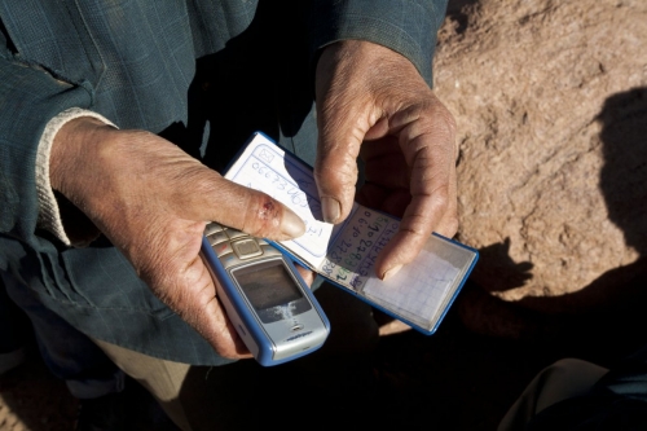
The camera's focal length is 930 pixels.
Teleop here, how wide is the mobile phone at 263,295 so I can set the jaws?
A) 2.3 cm
B) 4.3 cm
Answer:
B)
Quick one: depth of the mobile phone at 263,295?
A) 26.7 cm
B) 14.7 cm
C) 89.0 cm
D) 48.8 cm
Answer:
D)
